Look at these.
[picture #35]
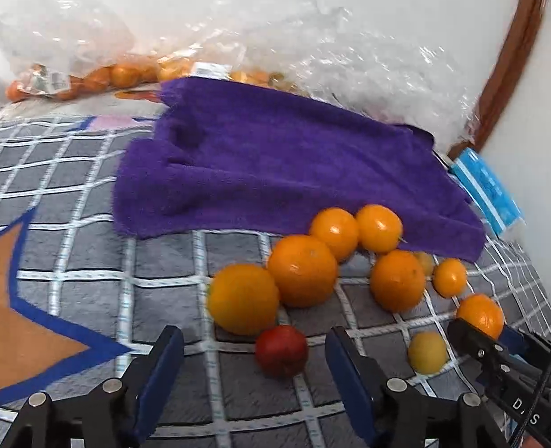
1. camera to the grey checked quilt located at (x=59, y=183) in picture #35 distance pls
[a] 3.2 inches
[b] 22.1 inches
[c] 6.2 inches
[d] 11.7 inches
[c]
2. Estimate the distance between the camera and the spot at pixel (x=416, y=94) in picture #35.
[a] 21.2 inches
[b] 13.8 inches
[b]
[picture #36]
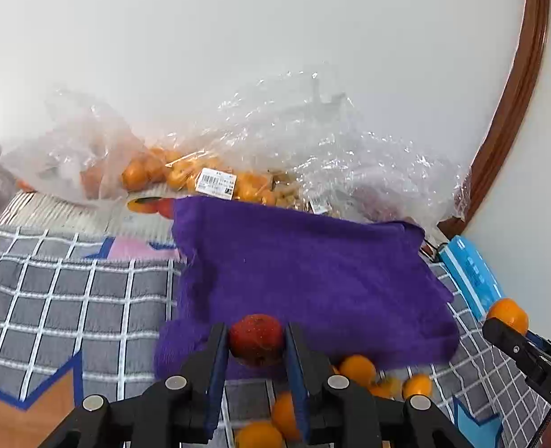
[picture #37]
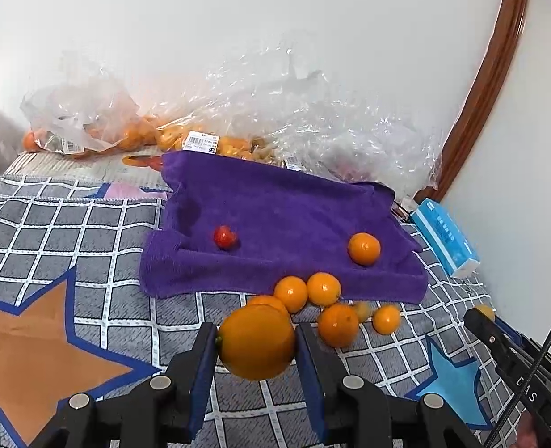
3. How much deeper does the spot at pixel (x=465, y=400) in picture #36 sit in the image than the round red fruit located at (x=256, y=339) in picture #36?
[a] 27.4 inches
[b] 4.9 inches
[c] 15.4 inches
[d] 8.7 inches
[b]
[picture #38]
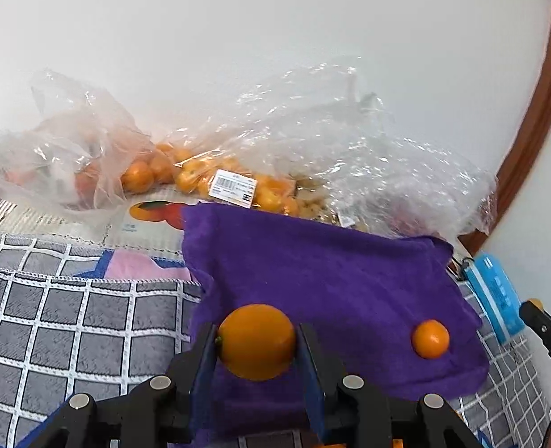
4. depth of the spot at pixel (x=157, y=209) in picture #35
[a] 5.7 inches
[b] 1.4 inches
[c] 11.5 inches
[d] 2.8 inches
[a]
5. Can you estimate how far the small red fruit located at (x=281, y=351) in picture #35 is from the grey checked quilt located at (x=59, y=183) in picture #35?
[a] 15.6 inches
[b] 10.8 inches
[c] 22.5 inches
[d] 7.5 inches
[d]
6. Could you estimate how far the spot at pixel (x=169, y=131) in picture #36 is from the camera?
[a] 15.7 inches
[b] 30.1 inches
[a]
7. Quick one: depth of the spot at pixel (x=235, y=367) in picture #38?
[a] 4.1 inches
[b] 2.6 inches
[a]
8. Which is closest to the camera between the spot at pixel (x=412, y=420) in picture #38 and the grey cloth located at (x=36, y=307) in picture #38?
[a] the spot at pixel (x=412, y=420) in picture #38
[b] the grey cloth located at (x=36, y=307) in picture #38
[a]
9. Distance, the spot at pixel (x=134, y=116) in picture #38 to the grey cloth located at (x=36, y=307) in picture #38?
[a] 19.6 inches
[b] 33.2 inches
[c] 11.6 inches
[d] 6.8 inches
[c]
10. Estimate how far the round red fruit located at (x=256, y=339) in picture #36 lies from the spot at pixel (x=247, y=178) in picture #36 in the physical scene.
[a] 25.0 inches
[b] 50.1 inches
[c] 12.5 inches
[c]
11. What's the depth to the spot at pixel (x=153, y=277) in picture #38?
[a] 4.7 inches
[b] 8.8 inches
[b]
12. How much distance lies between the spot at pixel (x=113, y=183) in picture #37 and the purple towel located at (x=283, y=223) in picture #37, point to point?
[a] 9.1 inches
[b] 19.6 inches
[a]
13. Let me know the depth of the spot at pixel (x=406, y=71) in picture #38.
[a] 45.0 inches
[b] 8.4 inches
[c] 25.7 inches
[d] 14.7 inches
[d]
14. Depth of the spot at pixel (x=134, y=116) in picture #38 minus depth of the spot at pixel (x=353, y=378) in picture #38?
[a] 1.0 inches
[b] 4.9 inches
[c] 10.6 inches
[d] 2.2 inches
[c]
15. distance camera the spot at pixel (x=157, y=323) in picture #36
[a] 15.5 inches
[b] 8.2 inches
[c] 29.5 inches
[b]
